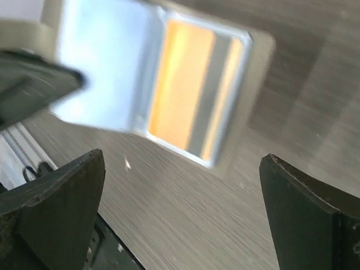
What's the 3D distance the tan-brown card at column 180, row 86 to the pale blue card at column 101, row 70? Answer: 2.3 inches
How far from the camera would you say the tan-brown card at column 180, row 86 is? Answer: 8.1 inches
Report the depth value at the point at column 300, row 5. Answer: 9.6 inches
Report the point-to-point distance between the point at column 149, row 71 and the point at column 52, row 267. Answer: 5.9 inches
Now determine: the point at column 311, row 182 or the pale blue card at column 101, row 70, which is farther from the camera? Answer: the pale blue card at column 101, row 70
Which one is more in the foreground, the point at column 52, row 267 or the point at column 120, row 66? Answer: the point at column 52, row 267
I need to know which of the point at column 271, row 245 and the point at column 149, row 71 is farther from the camera. Answer: the point at column 271, row 245
Guess how far the point at column 293, row 130 is from the lens. Answer: 9.9 inches
